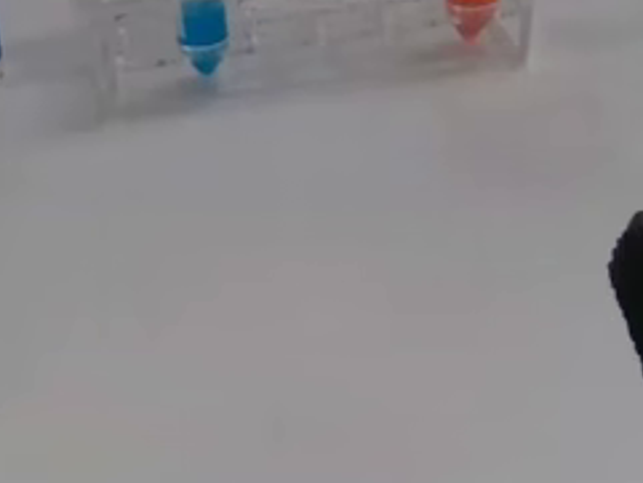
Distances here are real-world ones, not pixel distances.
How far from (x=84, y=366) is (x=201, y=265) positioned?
0.07 m

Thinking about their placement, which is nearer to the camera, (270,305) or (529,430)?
(529,430)

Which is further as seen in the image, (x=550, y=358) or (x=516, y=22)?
(x=516, y=22)

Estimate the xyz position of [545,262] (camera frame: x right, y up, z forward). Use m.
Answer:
(0.089, -0.009, 0.365)

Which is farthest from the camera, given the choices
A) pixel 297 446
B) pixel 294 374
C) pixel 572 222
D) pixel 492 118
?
pixel 492 118

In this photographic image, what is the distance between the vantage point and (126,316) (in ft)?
1.15

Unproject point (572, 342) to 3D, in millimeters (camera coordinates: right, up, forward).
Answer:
(91, -38, 331)

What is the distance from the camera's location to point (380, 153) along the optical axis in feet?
1.41

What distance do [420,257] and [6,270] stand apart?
18.3 cm

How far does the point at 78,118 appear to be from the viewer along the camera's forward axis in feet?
1.55

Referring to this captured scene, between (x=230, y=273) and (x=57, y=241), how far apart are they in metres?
0.09

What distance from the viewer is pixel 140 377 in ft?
1.06

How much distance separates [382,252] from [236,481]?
0.416 ft

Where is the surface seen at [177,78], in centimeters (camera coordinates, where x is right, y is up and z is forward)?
(-8.2, 9.1, 48.1)

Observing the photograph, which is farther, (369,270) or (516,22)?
(516,22)

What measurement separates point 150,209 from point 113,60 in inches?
4.23

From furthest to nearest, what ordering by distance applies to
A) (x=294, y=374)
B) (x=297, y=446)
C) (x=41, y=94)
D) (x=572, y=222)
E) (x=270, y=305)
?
(x=41, y=94) > (x=572, y=222) > (x=270, y=305) > (x=294, y=374) > (x=297, y=446)

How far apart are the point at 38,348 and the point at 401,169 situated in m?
0.19

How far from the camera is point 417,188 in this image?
0.41 m

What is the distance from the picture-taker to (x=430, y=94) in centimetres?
46.9

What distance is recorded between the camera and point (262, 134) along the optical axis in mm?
448

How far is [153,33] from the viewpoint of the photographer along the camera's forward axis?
17.87 inches

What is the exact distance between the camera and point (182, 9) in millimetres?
447
